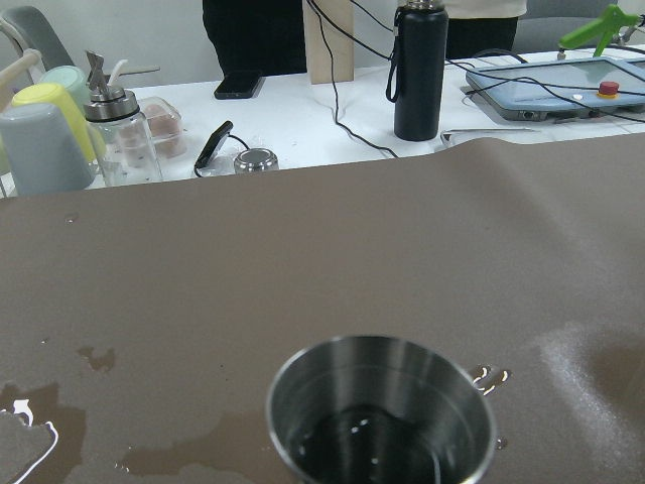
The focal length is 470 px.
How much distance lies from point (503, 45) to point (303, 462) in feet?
4.533

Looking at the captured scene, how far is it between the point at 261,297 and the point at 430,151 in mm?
488

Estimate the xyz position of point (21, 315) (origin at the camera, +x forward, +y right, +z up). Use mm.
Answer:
(303, -196, -46)

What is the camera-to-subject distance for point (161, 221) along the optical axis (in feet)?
1.276

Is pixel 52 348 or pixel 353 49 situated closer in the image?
pixel 52 348

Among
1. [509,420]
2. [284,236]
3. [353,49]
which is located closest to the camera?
[509,420]

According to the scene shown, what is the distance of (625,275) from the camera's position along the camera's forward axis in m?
0.307

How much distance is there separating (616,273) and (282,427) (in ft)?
0.801

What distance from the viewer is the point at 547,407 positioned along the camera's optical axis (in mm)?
231

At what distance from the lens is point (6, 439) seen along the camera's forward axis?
23.1cm

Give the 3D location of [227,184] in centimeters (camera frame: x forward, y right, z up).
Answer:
(43.6, -8.9, 5.6)

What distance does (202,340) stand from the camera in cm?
27.9

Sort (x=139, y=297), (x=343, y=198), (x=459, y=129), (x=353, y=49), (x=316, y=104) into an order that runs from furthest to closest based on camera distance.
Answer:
(x=353, y=49) > (x=316, y=104) > (x=459, y=129) > (x=343, y=198) > (x=139, y=297)

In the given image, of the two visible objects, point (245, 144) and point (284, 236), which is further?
point (245, 144)

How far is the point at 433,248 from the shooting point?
340 mm

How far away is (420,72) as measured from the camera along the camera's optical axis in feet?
2.240

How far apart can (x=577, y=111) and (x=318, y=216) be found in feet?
1.984

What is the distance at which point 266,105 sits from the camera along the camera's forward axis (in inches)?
35.92

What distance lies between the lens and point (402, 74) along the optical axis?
2.286ft

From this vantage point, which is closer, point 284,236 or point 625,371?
point 625,371

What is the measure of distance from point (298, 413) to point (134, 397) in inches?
3.91

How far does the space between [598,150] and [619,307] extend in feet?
0.759

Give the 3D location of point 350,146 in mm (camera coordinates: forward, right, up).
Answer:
(739, 43, 155)
